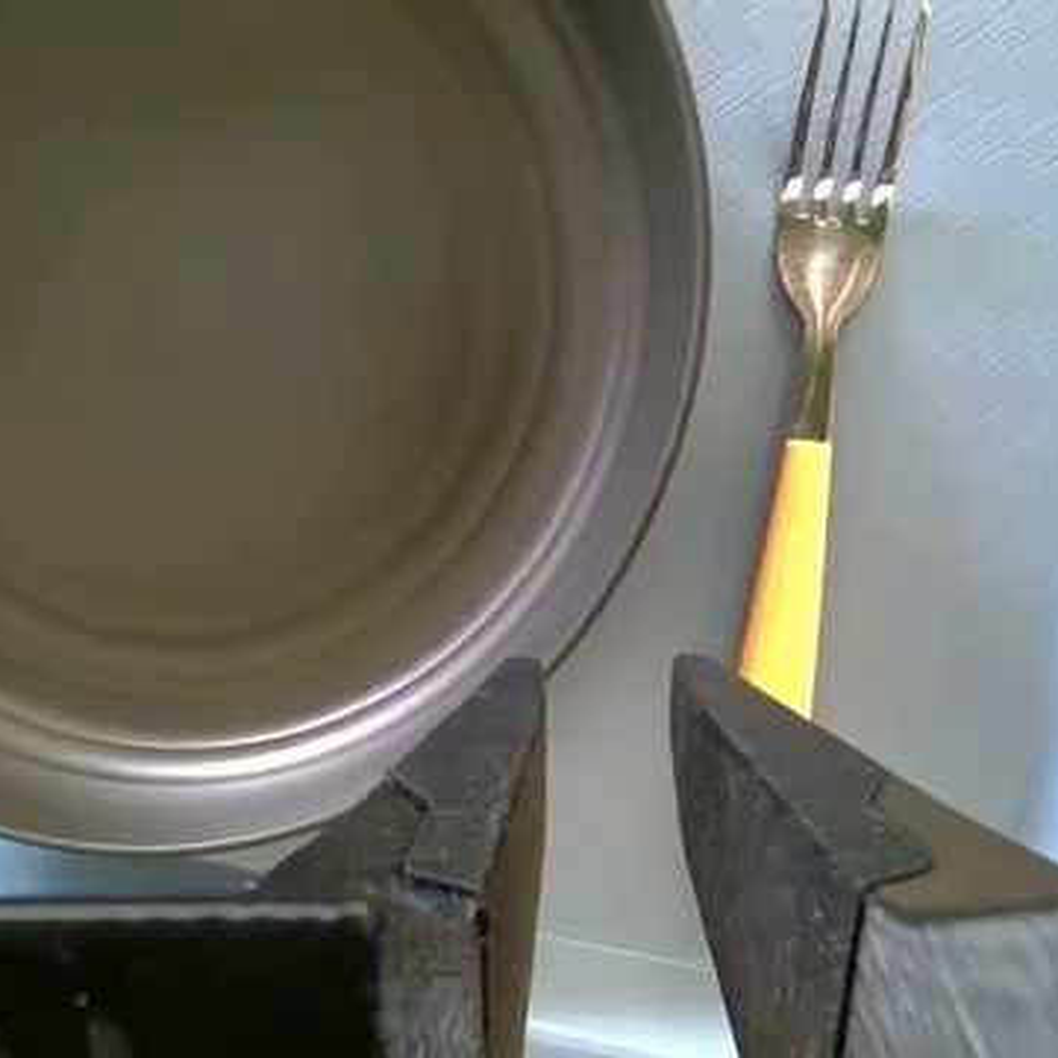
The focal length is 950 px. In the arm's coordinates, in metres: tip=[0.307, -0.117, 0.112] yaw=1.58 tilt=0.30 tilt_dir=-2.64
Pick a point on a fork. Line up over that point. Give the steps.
Fork: at (833, 204)
Spot straight below the gripper: (642, 560)
Offset right in the picture ≈ 0.042 m
Offset up in the picture ≈ 0.083 m
Picture right, in the arm's axes = (cos(yaw), sin(yaw)) = (cos(1.58), sin(1.58)) = (-0.009, 1.000)
Picture up, in the arm's axes = (-sin(yaw), cos(yaw)) = (-1.000, -0.009)
Move = offset right × picture right + offset up × picture up = 0.042 × (-0.009, 1.000) + 0.083 × (-1.000, -0.009) = (-0.083, 0.041) m
New position = tip + move = (0.307, -0.117) + (-0.083, 0.041) = (0.224, -0.076) m
Length of the move = √((-0.083)² + 0.041²) = 0.093 m
Lined up already (within 0.02 m)? 0.093 ≥ 0.02, so no
